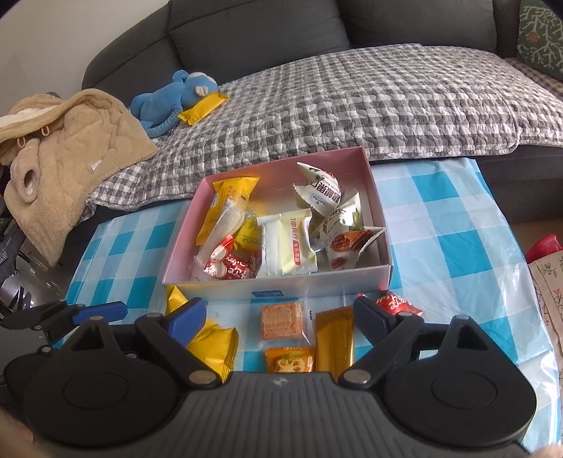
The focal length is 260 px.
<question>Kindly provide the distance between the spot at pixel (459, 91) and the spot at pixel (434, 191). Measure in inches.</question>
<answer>8.5 in</answer>
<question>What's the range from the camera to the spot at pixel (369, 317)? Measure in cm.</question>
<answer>11.1 cm</answer>
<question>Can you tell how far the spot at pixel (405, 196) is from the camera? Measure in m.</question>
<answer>0.313 m</answer>
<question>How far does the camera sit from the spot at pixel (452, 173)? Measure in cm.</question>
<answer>30.8 cm</answer>
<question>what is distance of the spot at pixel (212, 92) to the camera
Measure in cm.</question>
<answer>61.2 cm</answer>
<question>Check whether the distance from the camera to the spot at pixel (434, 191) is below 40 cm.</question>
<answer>yep</answer>
